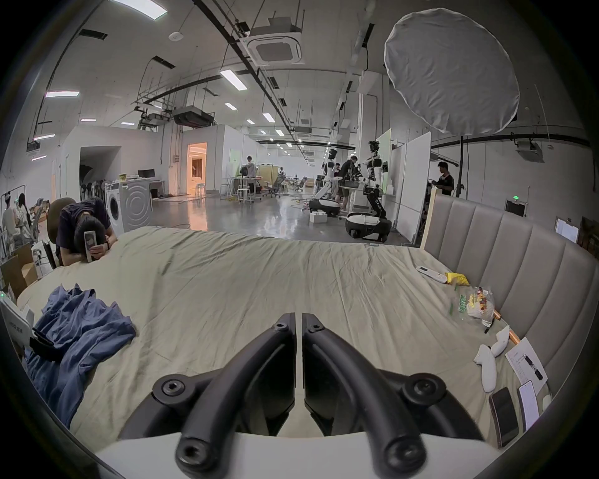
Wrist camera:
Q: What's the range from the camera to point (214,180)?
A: Roughly 6.33 m
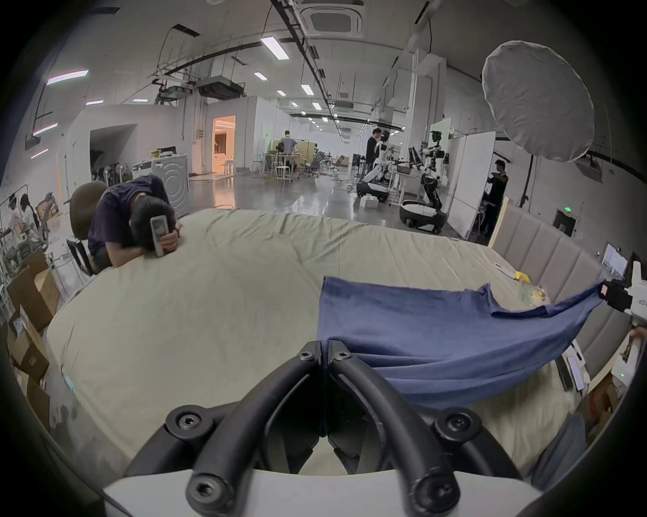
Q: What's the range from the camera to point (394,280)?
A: Roughly 0.59 m
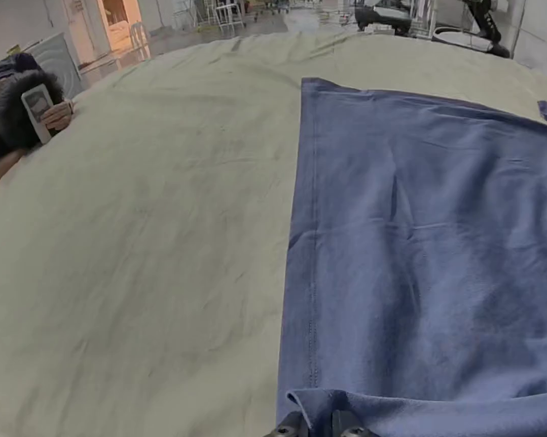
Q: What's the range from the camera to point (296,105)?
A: Roughly 0.38 m
